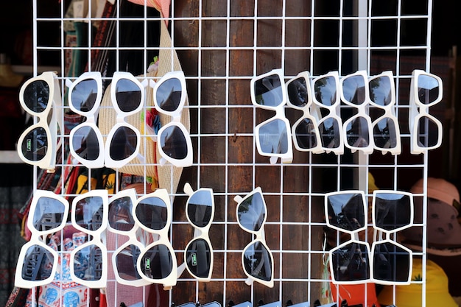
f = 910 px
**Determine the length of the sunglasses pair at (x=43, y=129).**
14cm

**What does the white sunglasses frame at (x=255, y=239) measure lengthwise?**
14cm

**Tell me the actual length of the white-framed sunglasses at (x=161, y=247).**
14cm

